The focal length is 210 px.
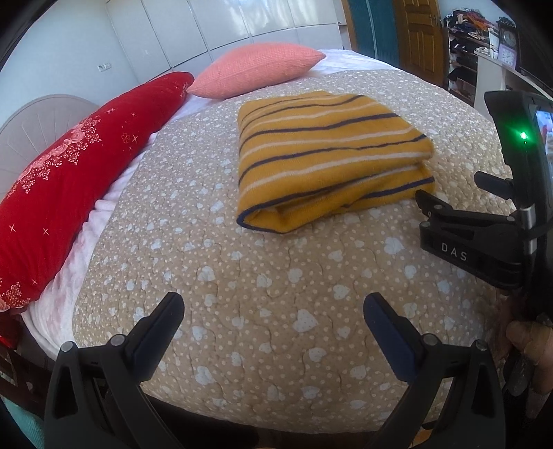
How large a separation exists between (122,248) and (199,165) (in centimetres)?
18.8

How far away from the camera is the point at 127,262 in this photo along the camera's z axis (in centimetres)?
23.8

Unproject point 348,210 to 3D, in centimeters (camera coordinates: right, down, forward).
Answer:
(7.1, -1.9, 19.2)

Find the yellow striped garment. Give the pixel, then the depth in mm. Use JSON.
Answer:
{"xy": [321, 152], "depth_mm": 174}

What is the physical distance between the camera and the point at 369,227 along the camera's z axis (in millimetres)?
179

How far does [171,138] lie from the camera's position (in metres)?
0.46

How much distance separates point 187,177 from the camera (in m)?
0.33

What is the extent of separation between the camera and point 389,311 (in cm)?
8.0

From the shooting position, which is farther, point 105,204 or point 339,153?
point 105,204

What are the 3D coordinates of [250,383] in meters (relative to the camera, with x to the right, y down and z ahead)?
(-0.017, 0.116, 0.130)

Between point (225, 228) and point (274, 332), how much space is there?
12.5 cm

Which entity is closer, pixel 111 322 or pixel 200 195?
pixel 111 322

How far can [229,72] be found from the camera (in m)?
0.48

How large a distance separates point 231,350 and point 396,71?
832mm

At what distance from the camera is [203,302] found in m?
0.18

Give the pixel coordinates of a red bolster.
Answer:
(62,193)

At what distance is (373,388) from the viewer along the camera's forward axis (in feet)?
0.35

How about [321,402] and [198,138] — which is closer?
[321,402]

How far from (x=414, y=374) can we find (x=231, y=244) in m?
0.19
